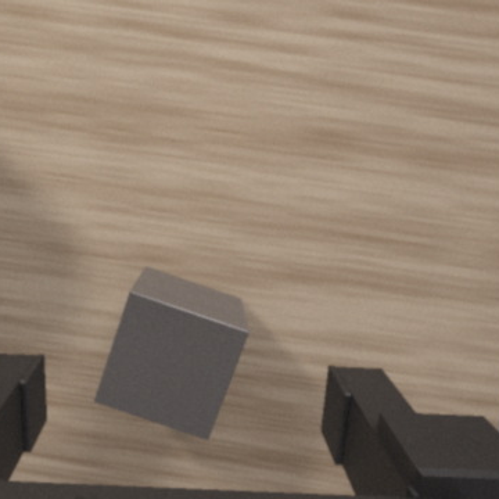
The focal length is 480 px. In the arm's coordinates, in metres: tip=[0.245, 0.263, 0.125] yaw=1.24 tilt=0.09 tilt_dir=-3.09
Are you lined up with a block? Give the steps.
Block: pixel (173, 352)
Where the gripper would land: (189, 347)
Error right in the picture ≈ -0.006 m
Error up in the picture ≈ -0.002 m
Picture right, in the arm's axes = (cos(yaw), sin(yaw)) = (cos(1.24), sin(1.24)) = (0.325, 0.946)
Picture up, in the arm's axes = (-sin(yaw), cos(yaw)) = (-0.946, 0.325)
Move = error right × picture right + error up × picture up = -0.006 × (0.325, 0.946) + (-0.002) × (-0.946, 0.325) = (0.000, -0.006) m
Target = tip + move = (0.245, 0.263) + (0.000, -0.006) = (0.245, 0.257) m
Length of the move = √(0.000² + (-0.006)²) = 0.006 m
Lined up (within 0.02 m)? 0.006 < 0.02, so yes
